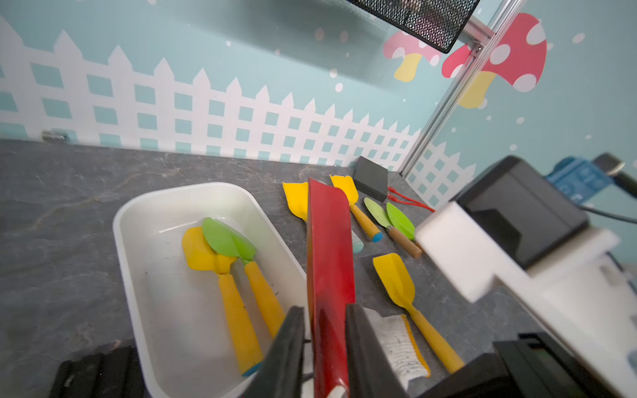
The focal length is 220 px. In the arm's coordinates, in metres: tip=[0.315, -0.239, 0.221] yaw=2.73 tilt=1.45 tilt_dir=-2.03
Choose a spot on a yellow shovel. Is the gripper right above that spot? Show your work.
Yellow shovel: pixel (204, 259)
Spot straight below the gripper: (322, 318)
Error right in the image ≈ -0.097 m
Error up in the image ≈ 0.141 m
Image right, in the arm's axes = (cos(yaw), sin(yaw)) = (cos(2.73), sin(2.73)) = (-0.916, 0.400)
Image up, in the arm's axes = (-sin(yaw), cos(yaw)) = (-0.400, -0.916)
Move = error right × image right + error up × image up = -0.097 × (-0.916, 0.400) + 0.141 × (-0.400, -0.916) = (0.032, -0.168) m
Target = tip + move = (0.315, -0.239) + (0.032, -0.168) = (0.347, -0.407) m
Length of the move = √(0.032² + (-0.168)²) = 0.171 m
Lined up (within 0.02 m)? 0.171 ≥ 0.02, so no
